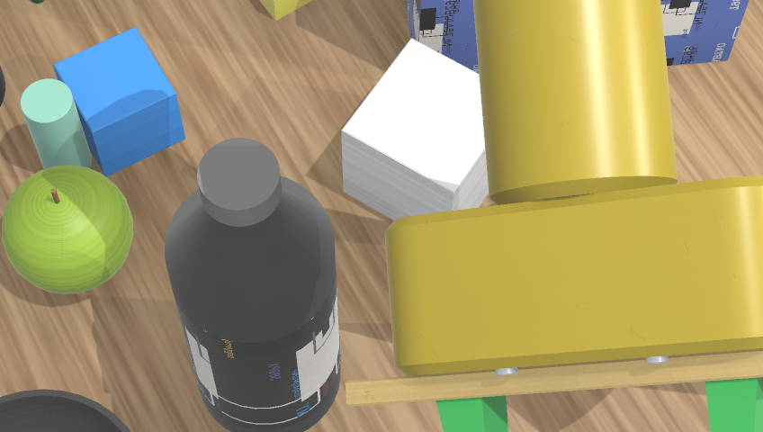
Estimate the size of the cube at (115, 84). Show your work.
Actual size ≈ 6.1 cm
Endpoints: (97, 44), (148, 156)
Apparent size = √((148 - 97)² + (156 - 44)²) = 123 px
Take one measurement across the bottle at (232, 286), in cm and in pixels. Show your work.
Actual size ≈ 6.5 cm
Endpoints: (172, 289), (335, 281)
Apparent size = √((335 - 172)² + (289 - 281)²) = 163 px
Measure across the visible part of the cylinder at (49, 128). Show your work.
Actual size ≈ 2.4 cm
Endpoints: (31, 134), (79, 119)
Apparent size = √((79 - 31)² + (134 - 119)²) = 50 px
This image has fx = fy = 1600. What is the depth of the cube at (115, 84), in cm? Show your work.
Distance = focal length × actual size / apparent size = 1600 × 6.1 / 123 = 79.3 cm
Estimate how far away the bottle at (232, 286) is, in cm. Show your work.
Distance = focal length × actual size / apparent size = 1600 × 6.5 / 163 = 63.8 cm
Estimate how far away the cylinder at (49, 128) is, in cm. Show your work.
Distance = focal length × actual size / apparent size = 1600 × 2.4 / 50 = 76.8 cm
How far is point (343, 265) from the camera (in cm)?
77.5
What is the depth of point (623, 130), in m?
0.346
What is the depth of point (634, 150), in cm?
34.6
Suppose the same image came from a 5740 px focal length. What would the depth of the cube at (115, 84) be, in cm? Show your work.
Distance = focal length × actual size / apparent size = 5740 × 6.1 / 123 = 284.7 cm
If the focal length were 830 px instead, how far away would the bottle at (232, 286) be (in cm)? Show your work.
Distance = focal length × actual size / apparent size = 830 × 6.5 / 163 = 33.1 cm
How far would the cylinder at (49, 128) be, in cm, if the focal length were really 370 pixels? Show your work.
Distance = focal length × actual size / apparent size = 370 × 2.4 / 50 = 17.8 cm
